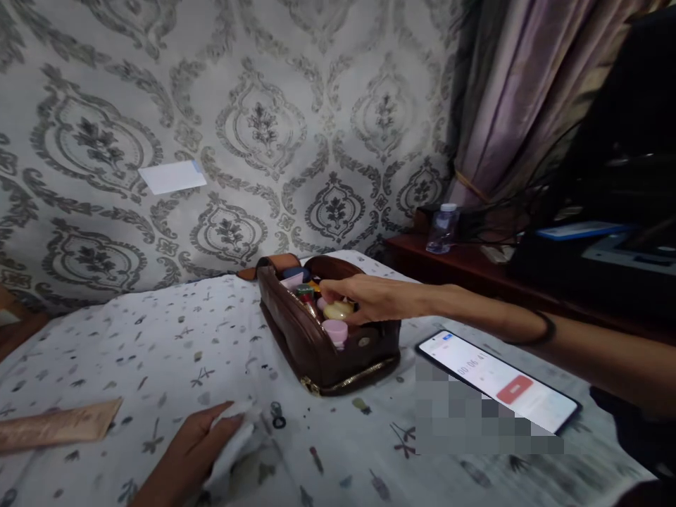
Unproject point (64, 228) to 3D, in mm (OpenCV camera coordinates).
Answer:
(-630, -79, 390)

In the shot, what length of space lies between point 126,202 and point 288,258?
425mm

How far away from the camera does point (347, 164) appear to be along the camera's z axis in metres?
0.666

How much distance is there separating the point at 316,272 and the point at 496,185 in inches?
31.62

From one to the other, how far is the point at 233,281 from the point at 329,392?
443mm

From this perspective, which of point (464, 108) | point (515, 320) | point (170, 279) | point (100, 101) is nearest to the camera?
point (515, 320)

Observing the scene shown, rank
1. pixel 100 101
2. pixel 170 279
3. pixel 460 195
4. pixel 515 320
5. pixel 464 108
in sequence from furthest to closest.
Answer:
pixel 460 195
pixel 464 108
pixel 170 279
pixel 100 101
pixel 515 320

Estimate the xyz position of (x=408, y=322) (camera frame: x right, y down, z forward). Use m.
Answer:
(0.132, 0.178, 0.478)

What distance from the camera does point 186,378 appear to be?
0.333 metres

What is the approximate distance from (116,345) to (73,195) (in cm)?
44.4

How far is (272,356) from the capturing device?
1.246 feet

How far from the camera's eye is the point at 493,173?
877 mm

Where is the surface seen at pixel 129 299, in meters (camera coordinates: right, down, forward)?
(-0.592, 0.175, 0.524)

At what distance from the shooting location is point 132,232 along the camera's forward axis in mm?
467

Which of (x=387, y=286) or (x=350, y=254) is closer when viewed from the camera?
(x=387, y=286)

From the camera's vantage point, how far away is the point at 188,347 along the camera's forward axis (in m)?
0.391

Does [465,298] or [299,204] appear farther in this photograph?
[299,204]

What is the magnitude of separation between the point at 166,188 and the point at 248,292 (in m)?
0.402

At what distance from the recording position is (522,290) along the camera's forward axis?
552 millimetres

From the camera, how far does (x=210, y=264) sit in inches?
24.46

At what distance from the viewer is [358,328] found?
0.299m

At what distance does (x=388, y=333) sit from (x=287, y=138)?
601 mm

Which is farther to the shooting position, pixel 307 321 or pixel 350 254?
pixel 350 254
